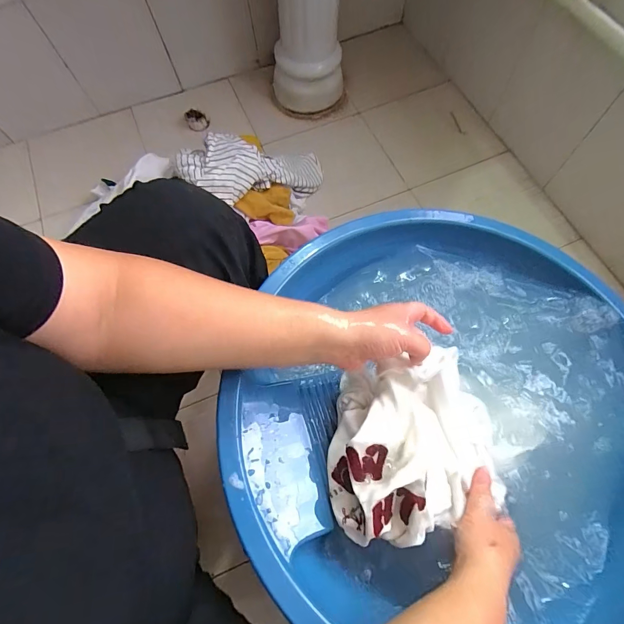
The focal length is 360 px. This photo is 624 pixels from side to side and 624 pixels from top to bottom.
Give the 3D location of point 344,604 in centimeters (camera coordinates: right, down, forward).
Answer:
(3.0, 26.7, 33.0)

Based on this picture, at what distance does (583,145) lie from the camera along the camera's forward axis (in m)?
0.794

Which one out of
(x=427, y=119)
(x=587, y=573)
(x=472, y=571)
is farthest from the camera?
(x=427, y=119)

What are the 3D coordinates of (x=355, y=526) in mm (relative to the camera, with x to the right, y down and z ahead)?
(41, 206, 347)

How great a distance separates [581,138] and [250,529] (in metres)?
0.982

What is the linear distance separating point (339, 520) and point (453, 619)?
115 mm

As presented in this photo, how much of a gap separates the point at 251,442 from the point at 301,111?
99.7 centimetres

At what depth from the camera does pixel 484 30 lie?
1.338 meters

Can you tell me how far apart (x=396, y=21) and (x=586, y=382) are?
1.367 metres

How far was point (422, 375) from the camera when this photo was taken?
0.356 metres

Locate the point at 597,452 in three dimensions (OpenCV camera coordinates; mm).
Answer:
(316, 156, 400)

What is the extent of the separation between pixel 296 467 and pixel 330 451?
0.039 meters

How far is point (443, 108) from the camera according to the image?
103.8cm

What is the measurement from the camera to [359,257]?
487 millimetres

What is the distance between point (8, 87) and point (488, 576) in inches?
54.55

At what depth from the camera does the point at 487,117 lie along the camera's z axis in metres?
0.991

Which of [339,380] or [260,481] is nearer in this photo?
[260,481]

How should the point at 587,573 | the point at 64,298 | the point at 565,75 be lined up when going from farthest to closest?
1. the point at 565,75
2. the point at 587,573
3. the point at 64,298

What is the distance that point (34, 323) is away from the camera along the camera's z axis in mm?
242

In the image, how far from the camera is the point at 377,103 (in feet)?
3.447

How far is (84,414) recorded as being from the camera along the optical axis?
0.279 m

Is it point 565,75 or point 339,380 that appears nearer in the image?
point 339,380

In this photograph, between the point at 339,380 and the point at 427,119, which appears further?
the point at 427,119
